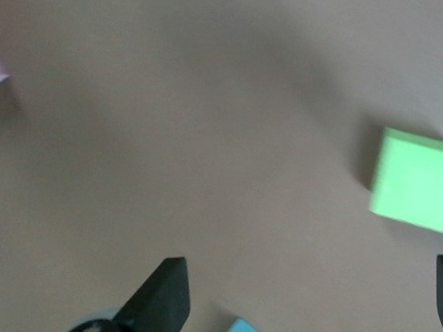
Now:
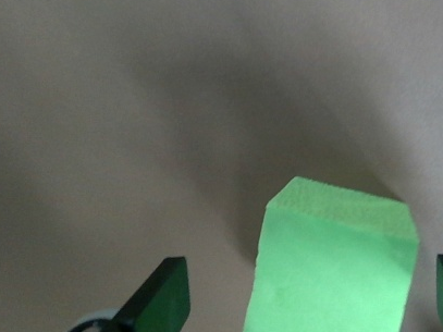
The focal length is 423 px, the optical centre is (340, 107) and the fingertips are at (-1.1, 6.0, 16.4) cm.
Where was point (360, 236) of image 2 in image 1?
[435, 156]
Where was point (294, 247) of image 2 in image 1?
[400, 160]
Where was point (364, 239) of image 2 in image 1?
[437, 158]
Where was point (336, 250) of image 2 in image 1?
[423, 163]
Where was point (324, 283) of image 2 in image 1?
[416, 181]
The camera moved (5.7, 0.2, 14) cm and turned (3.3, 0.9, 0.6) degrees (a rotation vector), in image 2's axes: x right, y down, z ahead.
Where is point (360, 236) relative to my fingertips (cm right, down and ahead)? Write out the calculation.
In image 1: (435, 156)
Lens distortion: small
Corrected for the turn = (435, 156) rotated by (-3.3, -0.9, -0.6) degrees = (429, 180)
Disparity in x = 429 - 360 = 69 px
Pixels from centre = 429 - 340 = 89 px
Depth = (focal length * move right - pixels from centre * move ahead) / disparity = (423 * 5.7 - 89 * 14) / 69 = (2411.1 - 1246) / 69 = 1165.1 / 69 = 16.9 cm
Right of the camera = (x - centre x) * depth / focal length = (360 - 340) * 16.9 / 423 = 0.8 cm
Down from the camera = (y - centre y) * depth / focal length = (236 - 107) * 16.9 / 423 = 5.2 cm
From the fingertips = (right, down, depth) - fingertips = (0.8, 5.2, 16.9) - (-1.1, 6.0, 16.4) = (1.9, -0.8, 0.5) cm
Would the fingertips close on that exact spot? yes
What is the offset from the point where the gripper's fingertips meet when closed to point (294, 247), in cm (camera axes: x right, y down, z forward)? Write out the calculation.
In image 1: (400, 160)
Lens distortion: small
Corrected for the turn = (400, 160) rotated by (-3.3, -0.9, -0.6) degrees = (394, 184)
Disparity in x = 394 - 294 = 100 px
Pixels from centre = 394 - 340 = 54 px
Depth = (focal length * move right - pixels from centre * move ahead) / disparity = (423 * 5.7 - 54 * 14) / 100 = (2411.1 - 756) / 100 = 1655.1 / 100 = 16.6 cm
Right of the camera = (x - centre x) * depth / focal length = (294 - 340) * 16.6 / 423 = -1.8 cm
Down from the camera = (y - centre y) * depth / focal length = (247 - 107) * 16.6 / 423 = 5.5 cm
From the fingertips = (right, down, depth) - fingertips = (-1.8, 5.5, 16.6) - (-1.1, 6.0, 16.4) = (-0.7, -0.5, 0.2) cm
Would the fingertips close on that exact spot? yes
